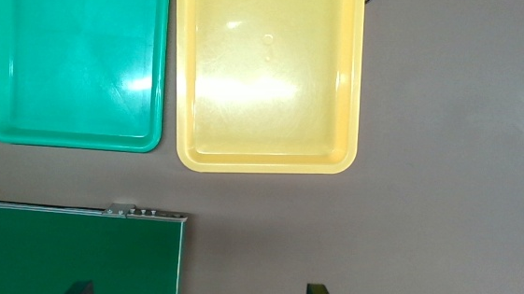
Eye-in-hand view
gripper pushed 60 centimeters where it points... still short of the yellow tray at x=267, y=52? no
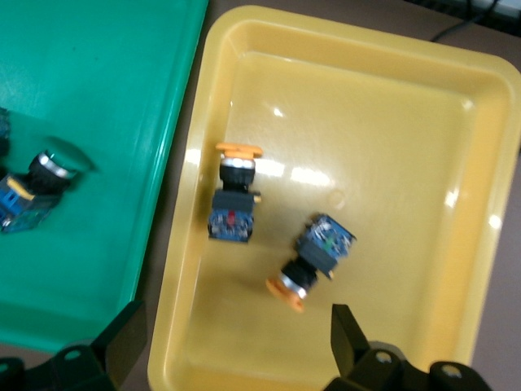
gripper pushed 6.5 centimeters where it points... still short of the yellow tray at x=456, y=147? yes
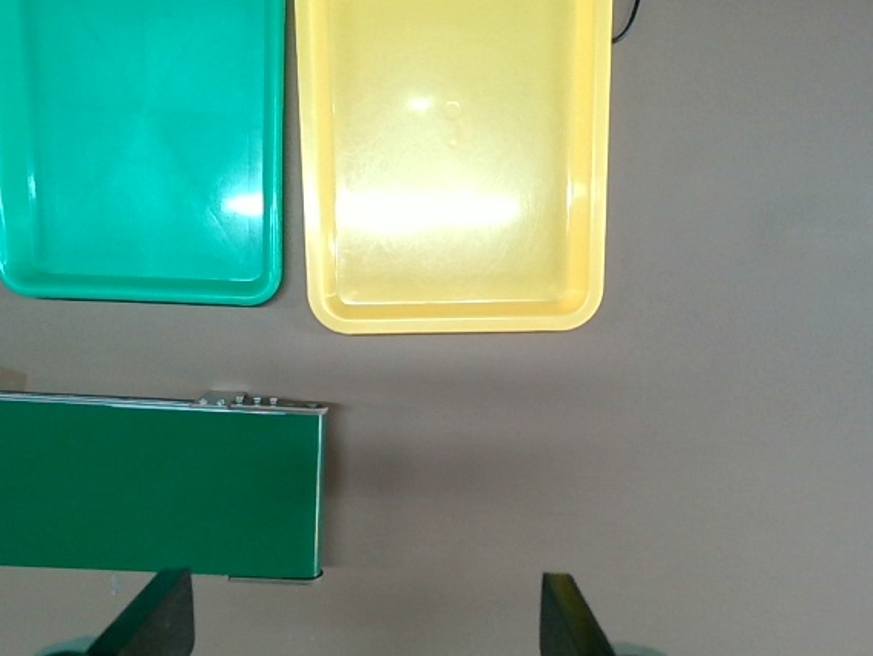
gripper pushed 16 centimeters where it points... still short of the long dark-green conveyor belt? yes
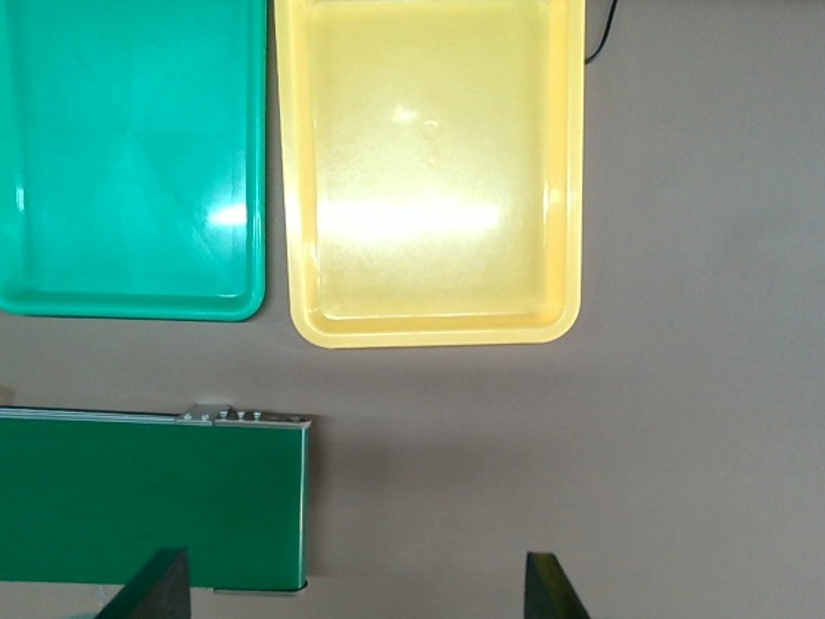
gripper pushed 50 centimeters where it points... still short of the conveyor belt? no
